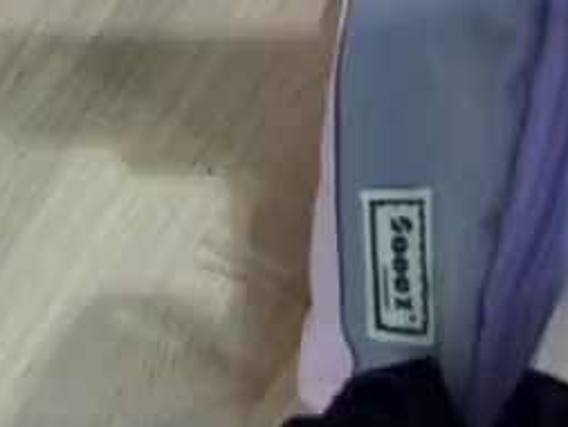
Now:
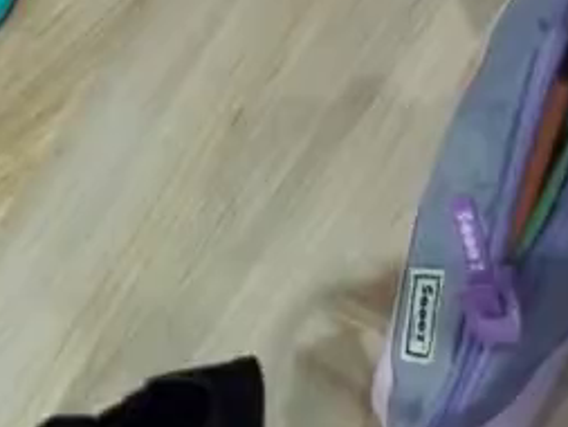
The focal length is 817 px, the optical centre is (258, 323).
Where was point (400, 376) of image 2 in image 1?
[347, 378]
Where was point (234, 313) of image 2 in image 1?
[30, 248]
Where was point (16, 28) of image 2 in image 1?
out of view
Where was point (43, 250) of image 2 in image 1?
out of view
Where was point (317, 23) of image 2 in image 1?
out of view
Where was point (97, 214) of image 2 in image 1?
out of view
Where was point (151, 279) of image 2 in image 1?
out of view
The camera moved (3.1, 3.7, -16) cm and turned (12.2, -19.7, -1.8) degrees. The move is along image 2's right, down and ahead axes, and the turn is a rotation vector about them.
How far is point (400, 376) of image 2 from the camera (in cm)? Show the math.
Same point in image 1: (347, 378)
Lens distortion: small
Corrected for the turn = (347, 378) rotated by (-12.2, 19.7, 1.8) degrees = (662, 584)
Parallax in x = 662 − 400 = 262 px
Pixels from centre = 662 − 258 = 404 px
Depth = (focal length × move right − pixels from centre × move ahead) ÷ parallax = (817 × 3.1 − 404 × (-16)) ÷ 262 = (2532.7 − (-6464)) ÷ 262 = 8996.7 ÷ 262 = 34.3 cm
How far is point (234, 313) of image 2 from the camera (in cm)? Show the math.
Same point in image 1: (30, 248)
Lens distortion: small
Corrected for the turn = (30, 248) rotated by (-12.2, 19.7, 1.8) degrees = (317, 421)
Parallax in y = 421 − 313 = 108 px
Pixels from centre = 421 − 323 = 98 px
Depth = (focal length × move down − pixels from centre × move ahead) ÷ parallax = (817 × 3.7 − 98 × (-16)) ÷ 108 = (3022.9 − (-1568)) ÷ 108 = 4590.9 ÷ 108 = 42.5 cm
